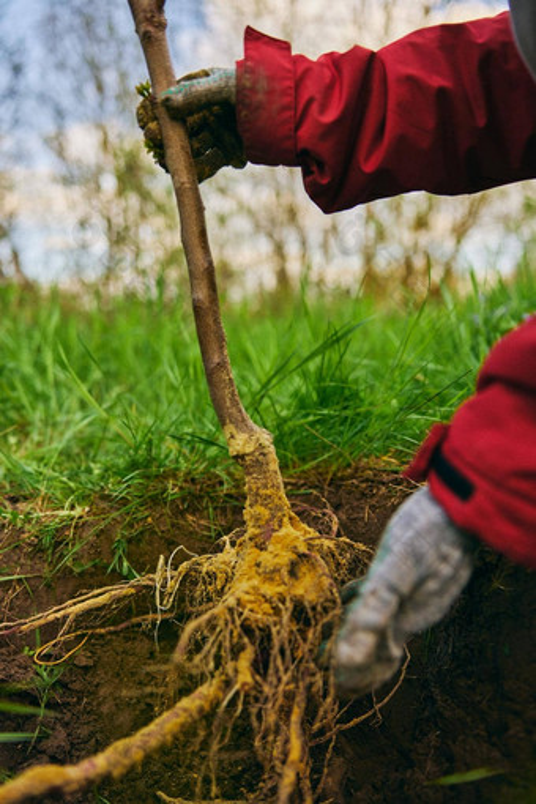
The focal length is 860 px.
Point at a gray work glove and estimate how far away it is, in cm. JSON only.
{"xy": [401, 593], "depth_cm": 66.8}
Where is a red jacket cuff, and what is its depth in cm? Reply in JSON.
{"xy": [267, 100], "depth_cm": 80.4}
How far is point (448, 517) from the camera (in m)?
0.664
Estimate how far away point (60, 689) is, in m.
0.911
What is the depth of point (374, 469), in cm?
106.0
